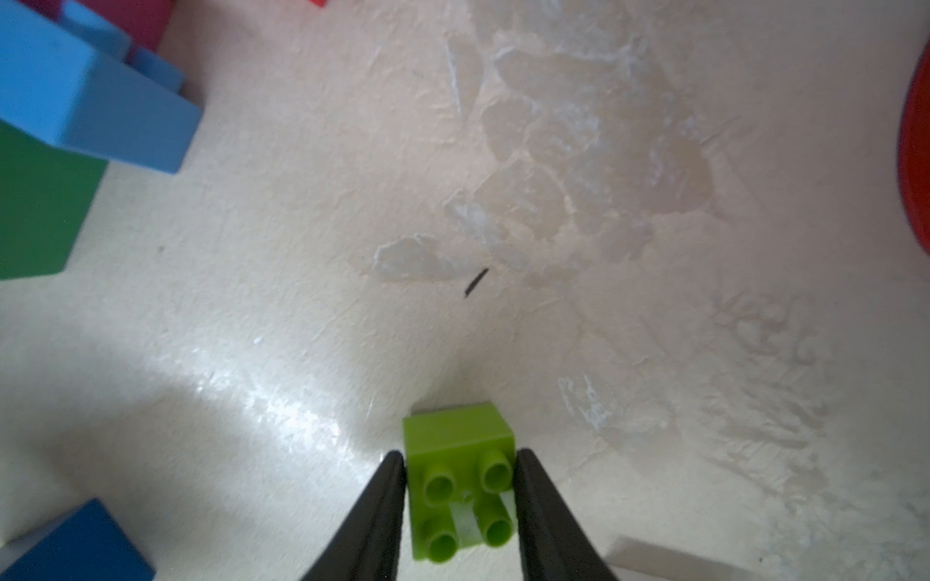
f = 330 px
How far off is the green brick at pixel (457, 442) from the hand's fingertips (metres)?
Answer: 0.013 metres
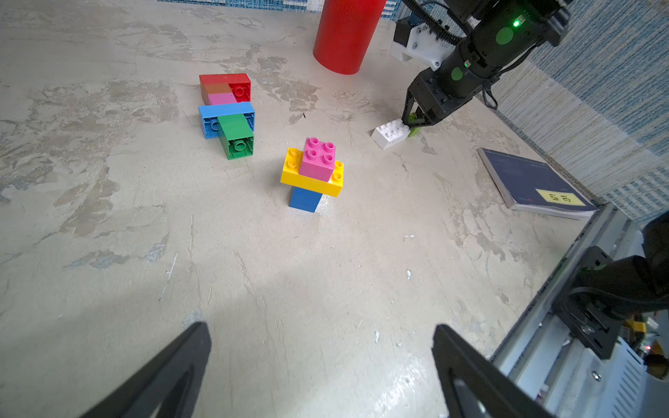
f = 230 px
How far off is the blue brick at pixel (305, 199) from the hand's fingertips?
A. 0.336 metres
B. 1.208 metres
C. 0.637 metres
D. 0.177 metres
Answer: D. 0.177 metres
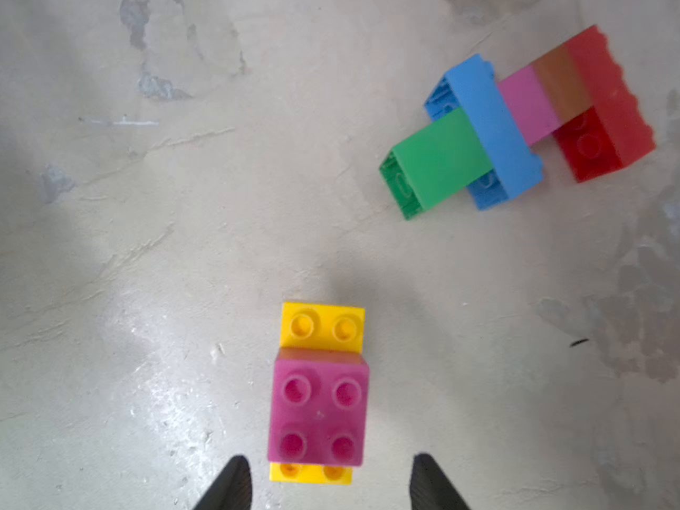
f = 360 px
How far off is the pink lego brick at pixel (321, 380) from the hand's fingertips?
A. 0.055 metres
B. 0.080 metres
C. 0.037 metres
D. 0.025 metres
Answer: C. 0.037 metres
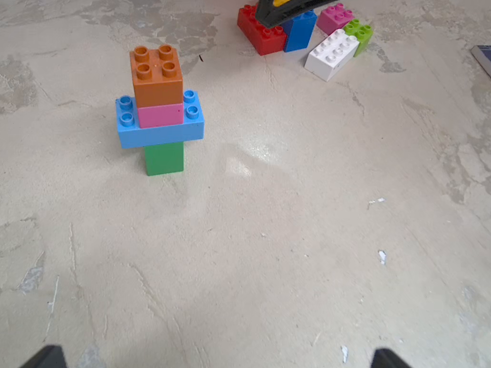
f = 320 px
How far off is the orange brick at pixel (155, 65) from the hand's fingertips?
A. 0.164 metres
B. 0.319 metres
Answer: A. 0.164 metres
